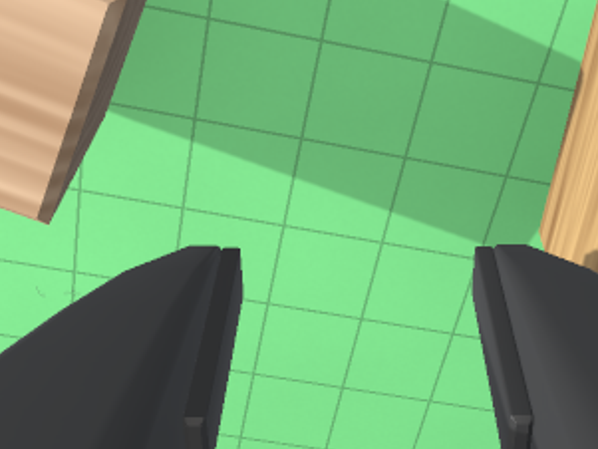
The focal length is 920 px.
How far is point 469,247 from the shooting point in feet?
0.456

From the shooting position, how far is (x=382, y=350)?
15.1 cm

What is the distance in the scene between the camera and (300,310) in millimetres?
147

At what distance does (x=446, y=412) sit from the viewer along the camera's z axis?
0.518 ft

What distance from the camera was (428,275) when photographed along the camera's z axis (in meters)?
0.142

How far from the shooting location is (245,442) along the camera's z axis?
164mm

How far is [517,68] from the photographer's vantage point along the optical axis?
0.122 meters
